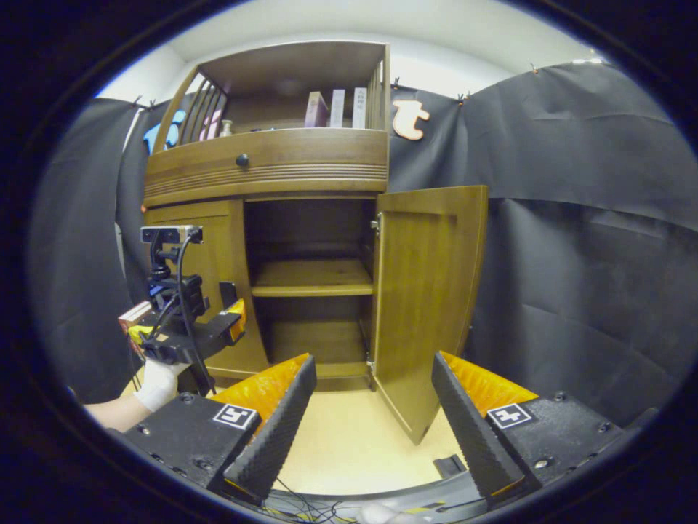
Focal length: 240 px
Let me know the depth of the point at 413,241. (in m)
Looks like 0.318 metres.

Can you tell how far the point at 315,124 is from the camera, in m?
0.587 metres or so.

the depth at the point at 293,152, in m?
0.400 metres or so.

